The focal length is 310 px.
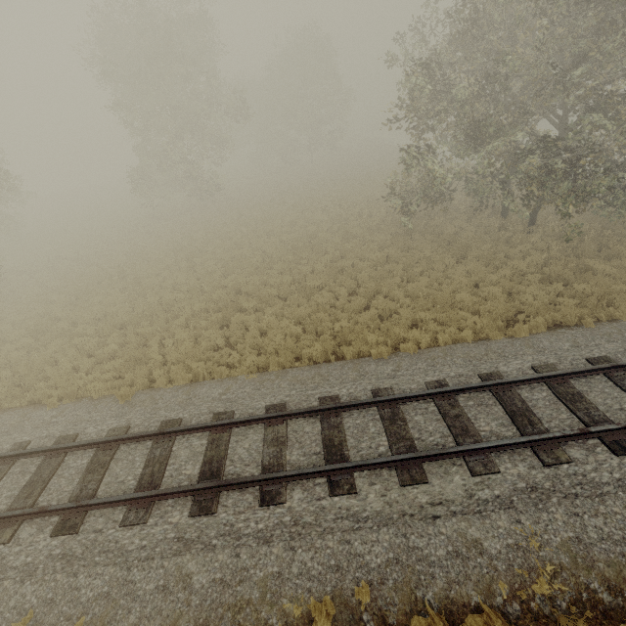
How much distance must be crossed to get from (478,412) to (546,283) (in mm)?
8088

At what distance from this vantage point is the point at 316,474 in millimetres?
6418

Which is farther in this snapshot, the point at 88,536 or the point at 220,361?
the point at 220,361

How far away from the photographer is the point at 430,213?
1906 cm

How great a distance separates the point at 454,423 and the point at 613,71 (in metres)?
13.0

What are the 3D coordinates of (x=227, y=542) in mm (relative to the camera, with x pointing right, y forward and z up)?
(-1579, 5773, -4231)

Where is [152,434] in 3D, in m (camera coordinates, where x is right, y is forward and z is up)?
(-3.95, 7.69, -2.99)

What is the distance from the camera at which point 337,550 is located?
548 centimetres

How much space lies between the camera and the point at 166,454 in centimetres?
733

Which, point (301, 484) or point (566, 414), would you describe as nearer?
point (301, 484)

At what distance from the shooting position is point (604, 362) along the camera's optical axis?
786 cm

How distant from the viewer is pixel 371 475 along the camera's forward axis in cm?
633

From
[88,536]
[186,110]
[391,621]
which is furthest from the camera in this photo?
[186,110]

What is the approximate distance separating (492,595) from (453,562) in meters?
0.62

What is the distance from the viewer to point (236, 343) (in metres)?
11.9

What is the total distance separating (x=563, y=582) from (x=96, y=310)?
1827 cm

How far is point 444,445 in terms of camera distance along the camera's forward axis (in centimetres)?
666

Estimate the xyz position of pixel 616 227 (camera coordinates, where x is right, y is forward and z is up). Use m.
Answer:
(14.48, 14.92, 4.08)

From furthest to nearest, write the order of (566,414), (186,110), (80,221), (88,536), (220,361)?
1. (80,221)
2. (186,110)
3. (220,361)
4. (566,414)
5. (88,536)

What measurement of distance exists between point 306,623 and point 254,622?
0.82m

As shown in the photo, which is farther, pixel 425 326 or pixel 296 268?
pixel 296 268

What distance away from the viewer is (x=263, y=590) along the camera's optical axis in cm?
516
